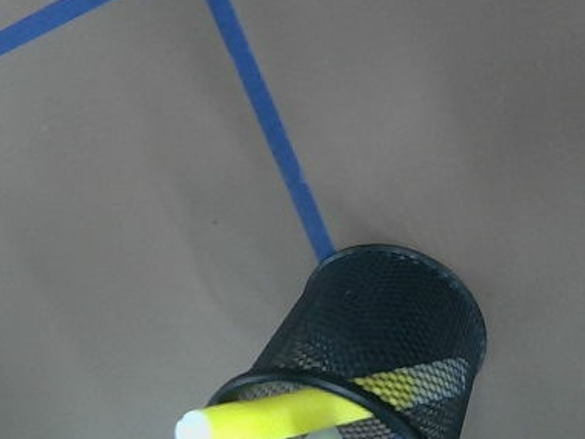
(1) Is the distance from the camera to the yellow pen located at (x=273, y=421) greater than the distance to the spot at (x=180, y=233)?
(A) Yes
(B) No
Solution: B
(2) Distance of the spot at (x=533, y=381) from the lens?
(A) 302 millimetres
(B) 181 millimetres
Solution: A
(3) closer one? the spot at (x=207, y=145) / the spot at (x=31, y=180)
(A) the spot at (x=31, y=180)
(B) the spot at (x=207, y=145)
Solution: B
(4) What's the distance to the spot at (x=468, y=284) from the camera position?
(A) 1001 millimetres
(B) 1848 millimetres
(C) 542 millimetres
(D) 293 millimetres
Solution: D
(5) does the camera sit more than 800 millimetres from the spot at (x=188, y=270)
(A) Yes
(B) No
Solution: B
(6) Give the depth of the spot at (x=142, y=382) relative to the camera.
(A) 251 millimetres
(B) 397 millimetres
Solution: B
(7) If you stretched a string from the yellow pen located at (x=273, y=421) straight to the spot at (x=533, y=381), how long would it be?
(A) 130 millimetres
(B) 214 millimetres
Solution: A
